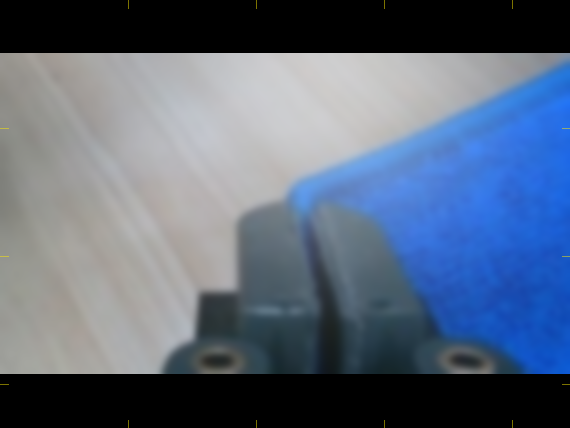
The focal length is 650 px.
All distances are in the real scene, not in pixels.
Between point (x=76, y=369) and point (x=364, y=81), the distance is five inches.
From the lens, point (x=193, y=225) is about seven inches away.
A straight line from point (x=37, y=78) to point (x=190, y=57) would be two inches long.
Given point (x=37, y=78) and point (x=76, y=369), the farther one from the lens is point (x=37, y=78).
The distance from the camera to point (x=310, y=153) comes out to eight inches.
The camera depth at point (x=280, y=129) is eight inches.
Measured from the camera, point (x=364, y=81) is nine inches away.
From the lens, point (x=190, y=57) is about nine inches away.
